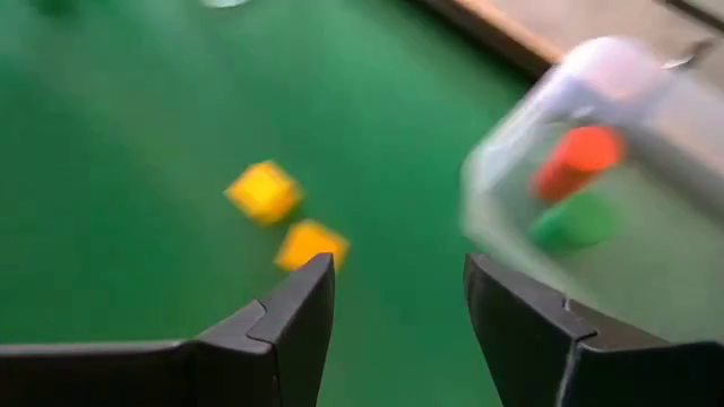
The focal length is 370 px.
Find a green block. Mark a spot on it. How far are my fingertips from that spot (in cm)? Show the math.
Where the fingertips would meet: pixel (406, 268), depth ≈ 10.9 cm
Green block: pixel (575, 222), depth ≈ 25.1 cm
Forward = object depth − fingertip depth = 25.1 − 10.9 = 14.2 cm
Right of the fingertips ≈ 12.9 cm
Down from the fingertips ≈ -0.7 cm
Distance = √(forward² + right² + down²) = √(14.2² + 12.9² + (-0.7)²) = 19.2 cm
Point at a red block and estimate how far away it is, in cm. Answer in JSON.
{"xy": [575, 158], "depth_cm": 21.6}
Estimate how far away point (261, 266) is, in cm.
27.7
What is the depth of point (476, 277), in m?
0.10
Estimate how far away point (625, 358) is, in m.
0.05
